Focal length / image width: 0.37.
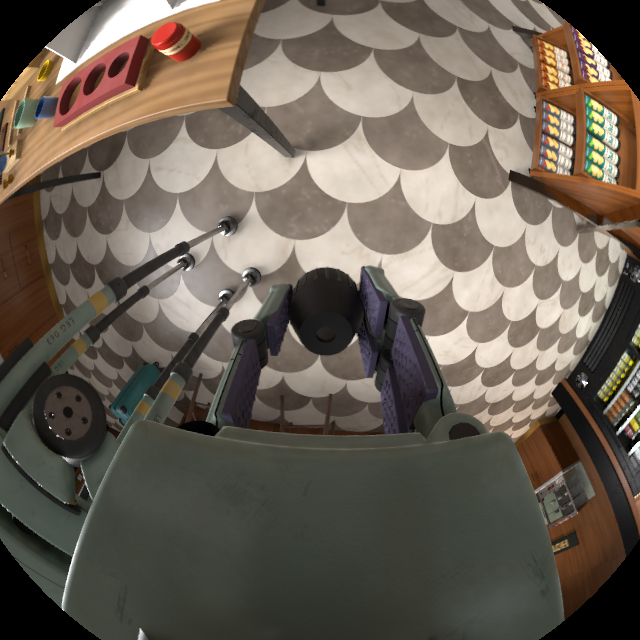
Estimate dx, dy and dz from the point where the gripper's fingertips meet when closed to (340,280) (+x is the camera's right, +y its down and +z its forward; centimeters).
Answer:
(0.8, -1.6, -0.9)

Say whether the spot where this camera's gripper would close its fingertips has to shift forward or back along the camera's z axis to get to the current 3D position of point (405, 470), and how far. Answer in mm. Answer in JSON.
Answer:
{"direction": "back", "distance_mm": 99}

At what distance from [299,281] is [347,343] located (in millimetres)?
48

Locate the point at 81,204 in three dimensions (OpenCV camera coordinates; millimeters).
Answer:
(-1614, -782, 838)

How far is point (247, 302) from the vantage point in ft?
3.98

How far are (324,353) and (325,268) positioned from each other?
0.05m

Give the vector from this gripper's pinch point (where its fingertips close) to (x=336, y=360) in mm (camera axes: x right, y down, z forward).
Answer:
(97, 250, 1272)

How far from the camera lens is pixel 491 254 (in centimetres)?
101.0

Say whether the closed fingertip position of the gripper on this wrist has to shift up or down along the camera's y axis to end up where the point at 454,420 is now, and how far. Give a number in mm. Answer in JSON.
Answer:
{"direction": "down", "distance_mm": 27}

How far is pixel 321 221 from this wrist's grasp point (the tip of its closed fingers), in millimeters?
965

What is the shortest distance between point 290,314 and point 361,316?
3.8 centimetres

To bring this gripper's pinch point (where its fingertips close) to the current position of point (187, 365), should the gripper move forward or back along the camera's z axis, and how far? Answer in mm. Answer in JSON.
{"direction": "forward", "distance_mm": 395}

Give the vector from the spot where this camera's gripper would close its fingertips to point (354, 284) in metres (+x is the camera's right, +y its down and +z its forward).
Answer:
(0.017, -0.016, 0.006)

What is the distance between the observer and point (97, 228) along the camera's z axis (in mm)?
944

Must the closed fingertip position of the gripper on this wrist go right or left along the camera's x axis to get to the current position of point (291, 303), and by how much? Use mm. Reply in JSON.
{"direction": "left", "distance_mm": 18}

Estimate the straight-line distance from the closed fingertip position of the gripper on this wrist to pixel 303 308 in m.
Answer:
0.02

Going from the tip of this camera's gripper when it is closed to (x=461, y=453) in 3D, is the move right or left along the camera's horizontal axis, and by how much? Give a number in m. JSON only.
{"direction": "right", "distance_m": 0.023}

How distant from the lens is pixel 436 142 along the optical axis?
0.75 meters

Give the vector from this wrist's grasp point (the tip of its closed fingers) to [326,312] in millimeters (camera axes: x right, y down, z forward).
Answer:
(0, 1, -23)

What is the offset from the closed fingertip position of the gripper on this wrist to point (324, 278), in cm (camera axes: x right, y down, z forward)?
(-0.1, -1.7, -0.9)
